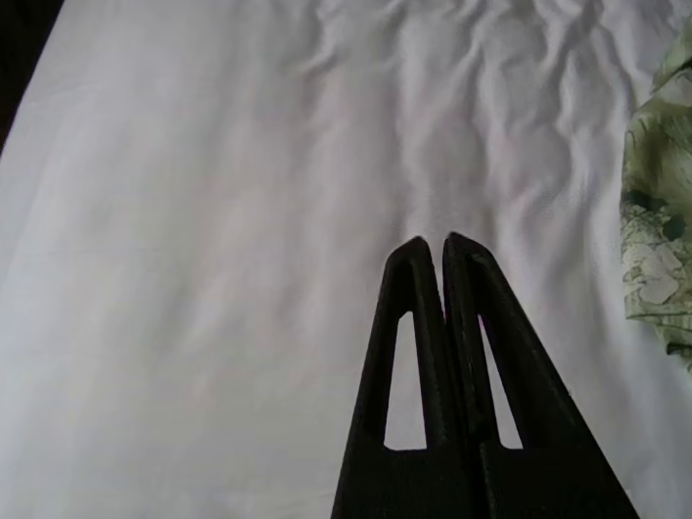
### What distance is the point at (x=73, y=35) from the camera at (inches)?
around 20.2 in

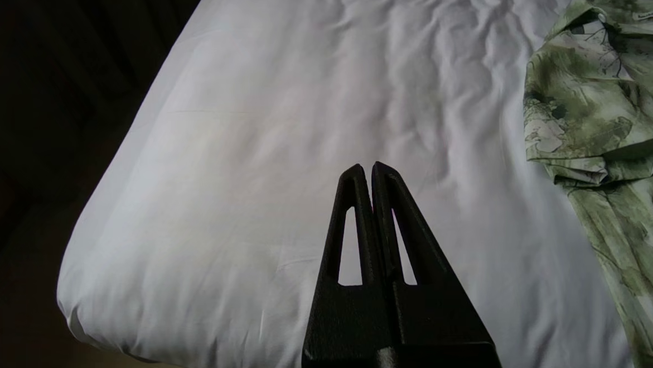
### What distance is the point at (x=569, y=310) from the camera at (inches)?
around 10.6 in

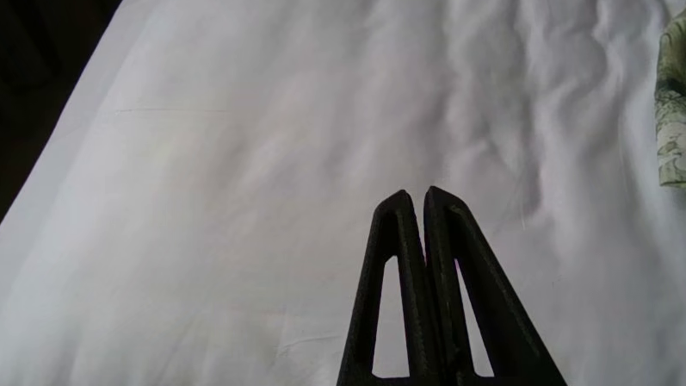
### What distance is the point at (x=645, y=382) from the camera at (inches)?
around 10.7 in

